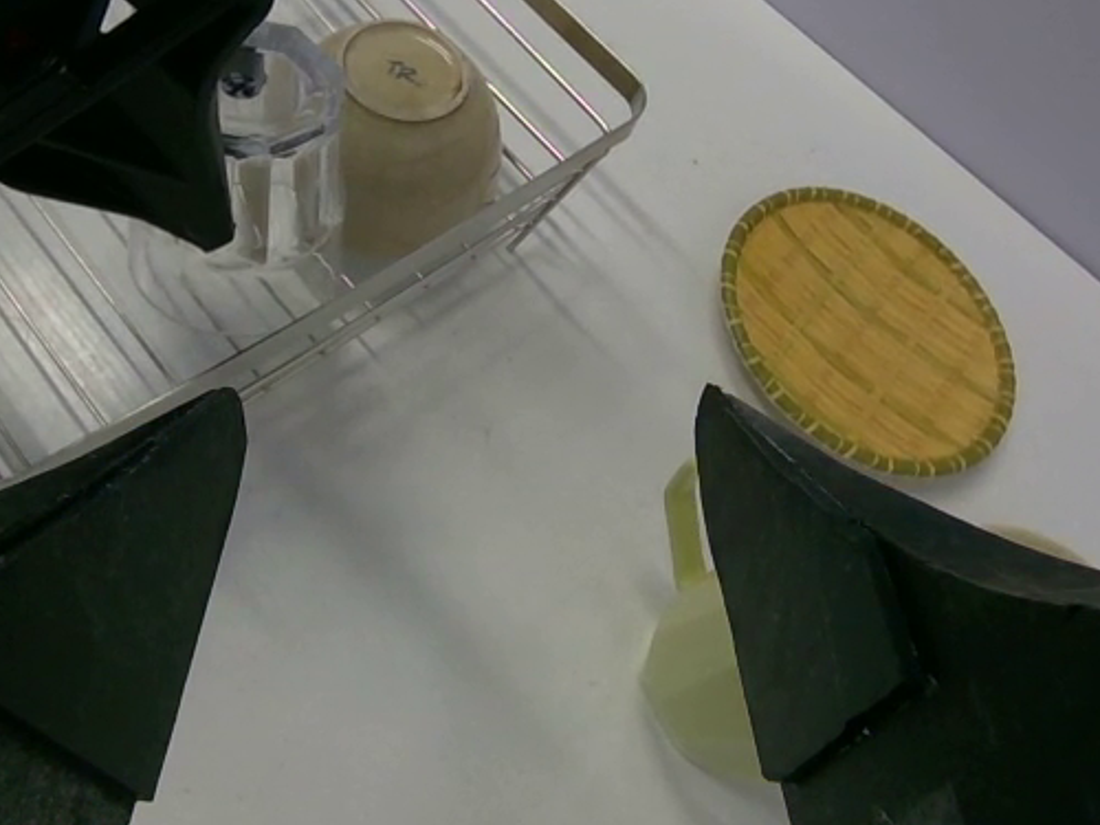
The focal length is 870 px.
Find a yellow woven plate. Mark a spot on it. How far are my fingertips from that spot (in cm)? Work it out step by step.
Where the fingertips would meet: pixel (465, 412), depth ~ 14.9 cm
Yellow woven plate: pixel (863, 328), depth ~ 48.5 cm
Forward = object depth - fingertip depth = 48.5 - 14.9 = 33.6 cm
Right of the fingertips ~ 21.2 cm
Down from the fingertips ~ -0.5 cm
Straight-line distance = sqrt(forward**2 + right**2 + down**2) = sqrt(33.6**2 + 21.2**2 + (-0.5)**2) = 39.7 cm
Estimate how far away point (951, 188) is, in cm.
58.1
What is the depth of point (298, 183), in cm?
29.4
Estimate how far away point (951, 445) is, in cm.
44.8
